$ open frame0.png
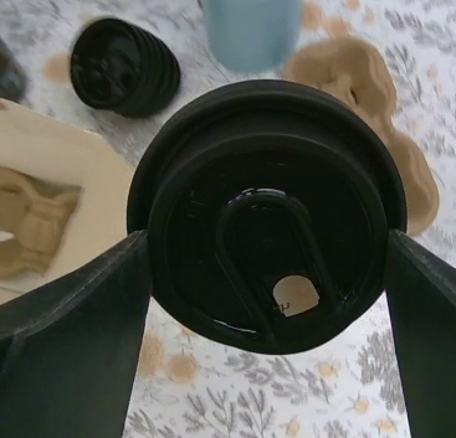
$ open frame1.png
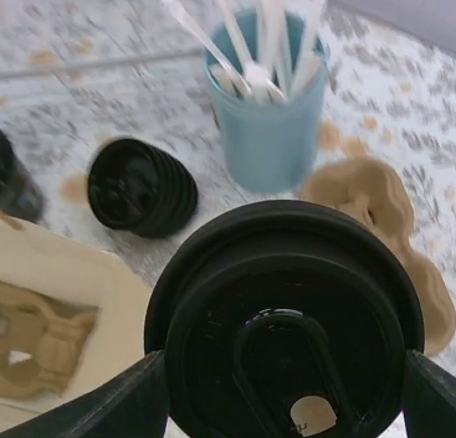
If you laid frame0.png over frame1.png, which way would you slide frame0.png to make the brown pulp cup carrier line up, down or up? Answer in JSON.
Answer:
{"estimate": "down"}
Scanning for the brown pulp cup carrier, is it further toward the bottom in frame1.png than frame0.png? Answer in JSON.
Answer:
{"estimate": "yes"}
